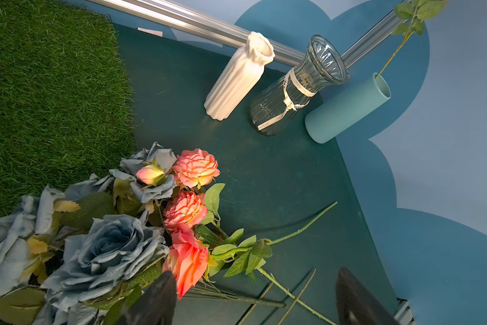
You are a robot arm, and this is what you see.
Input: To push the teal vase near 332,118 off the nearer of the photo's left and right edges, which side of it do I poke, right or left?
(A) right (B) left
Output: B
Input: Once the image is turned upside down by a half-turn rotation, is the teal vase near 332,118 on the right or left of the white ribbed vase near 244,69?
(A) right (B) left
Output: B
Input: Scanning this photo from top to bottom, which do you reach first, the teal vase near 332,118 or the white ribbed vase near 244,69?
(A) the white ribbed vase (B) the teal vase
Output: A
